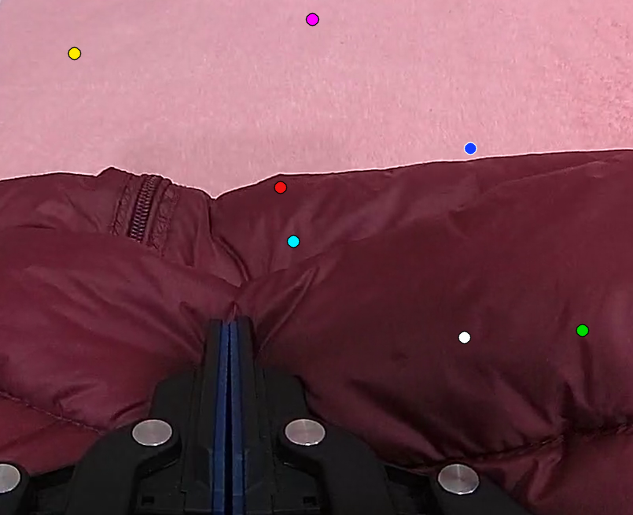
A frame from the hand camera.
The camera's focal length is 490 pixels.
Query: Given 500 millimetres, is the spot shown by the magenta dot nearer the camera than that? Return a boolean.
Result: true
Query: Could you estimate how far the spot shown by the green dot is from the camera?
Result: 78 millimetres
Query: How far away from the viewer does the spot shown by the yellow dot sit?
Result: 251 millimetres
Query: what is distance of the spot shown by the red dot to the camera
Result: 142 millimetres
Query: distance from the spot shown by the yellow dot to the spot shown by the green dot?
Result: 293 millimetres
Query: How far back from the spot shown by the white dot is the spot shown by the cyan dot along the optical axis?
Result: 44 millimetres
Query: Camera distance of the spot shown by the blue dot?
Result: 171 millimetres
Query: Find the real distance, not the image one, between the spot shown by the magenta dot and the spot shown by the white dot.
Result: 205 millimetres
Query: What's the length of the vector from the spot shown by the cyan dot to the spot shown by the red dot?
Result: 19 millimetres
